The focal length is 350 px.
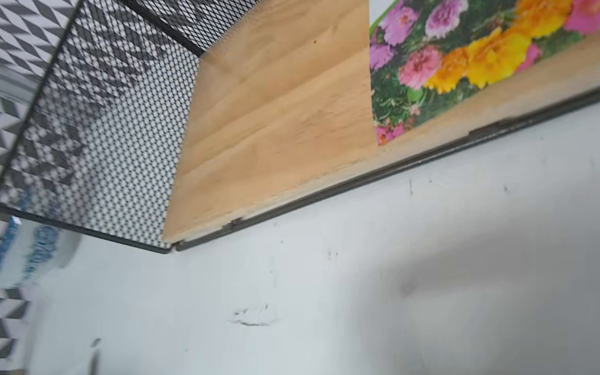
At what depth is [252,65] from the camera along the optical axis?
0.230 metres

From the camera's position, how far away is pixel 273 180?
0.171m

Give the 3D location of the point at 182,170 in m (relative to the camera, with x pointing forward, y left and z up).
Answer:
(0.249, 0.079, 0.011)

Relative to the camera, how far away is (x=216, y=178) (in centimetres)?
21.1

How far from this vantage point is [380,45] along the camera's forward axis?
0.483 feet

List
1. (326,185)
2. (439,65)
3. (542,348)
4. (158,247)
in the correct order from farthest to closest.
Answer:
(158,247), (326,185), (439,65), (542,348)

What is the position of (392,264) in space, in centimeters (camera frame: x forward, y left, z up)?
(12.2, -3.4, -2.6)

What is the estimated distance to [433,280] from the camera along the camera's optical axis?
109 mm

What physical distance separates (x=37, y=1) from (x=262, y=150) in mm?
465

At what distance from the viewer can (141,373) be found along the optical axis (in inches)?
8.30

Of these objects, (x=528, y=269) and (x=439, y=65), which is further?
(x=439, y=65)

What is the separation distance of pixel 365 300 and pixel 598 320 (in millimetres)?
68

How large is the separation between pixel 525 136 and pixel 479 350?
6.4 cm

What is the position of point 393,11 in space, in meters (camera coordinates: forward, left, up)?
(0.148, -0.042, 0.072)

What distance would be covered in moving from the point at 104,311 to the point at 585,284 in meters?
0.303

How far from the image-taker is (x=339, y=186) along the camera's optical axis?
0.491 feet

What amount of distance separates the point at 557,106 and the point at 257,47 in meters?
0.183

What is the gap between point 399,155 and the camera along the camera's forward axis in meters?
0.127

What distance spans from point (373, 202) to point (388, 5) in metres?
0.084

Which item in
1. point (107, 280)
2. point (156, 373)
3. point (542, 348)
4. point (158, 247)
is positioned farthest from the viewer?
point (107, 280)

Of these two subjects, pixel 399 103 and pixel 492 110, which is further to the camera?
pixel 399 103

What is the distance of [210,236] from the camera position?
0.209 meters

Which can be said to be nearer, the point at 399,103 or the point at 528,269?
the point at 528,269
